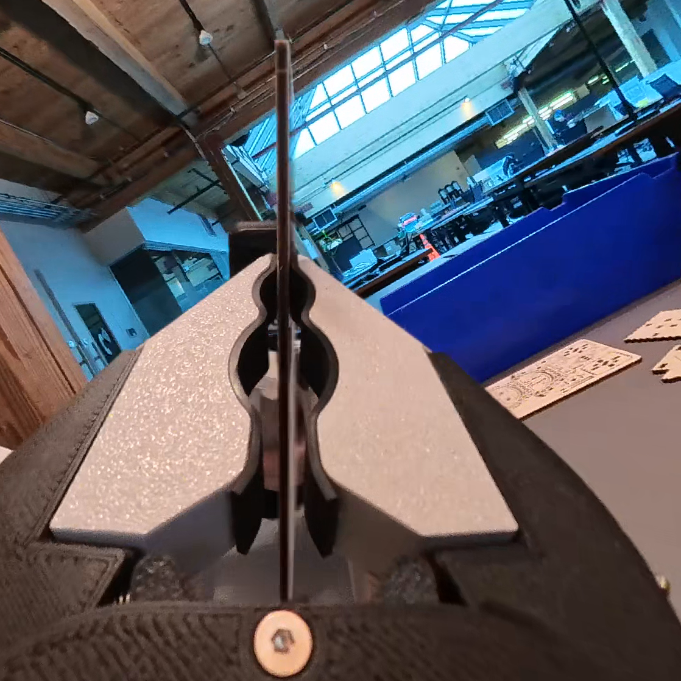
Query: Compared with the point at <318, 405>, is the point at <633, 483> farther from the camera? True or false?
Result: True
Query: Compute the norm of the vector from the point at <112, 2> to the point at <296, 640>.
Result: Around 4.370 m
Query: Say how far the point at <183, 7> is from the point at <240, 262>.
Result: Around 4.367 m
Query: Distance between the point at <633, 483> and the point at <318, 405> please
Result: Around 0.230 m
